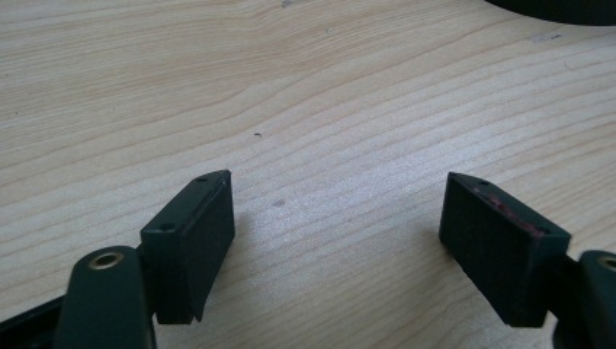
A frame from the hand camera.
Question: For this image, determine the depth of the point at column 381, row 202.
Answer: 12cm

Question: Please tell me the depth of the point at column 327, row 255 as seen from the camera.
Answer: 11cm

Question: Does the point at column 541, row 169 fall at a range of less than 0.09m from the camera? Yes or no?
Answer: no

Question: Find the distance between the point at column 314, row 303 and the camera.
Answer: 10cm

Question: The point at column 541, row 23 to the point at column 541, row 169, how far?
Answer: 9cm

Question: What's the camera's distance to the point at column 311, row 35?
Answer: 16cm

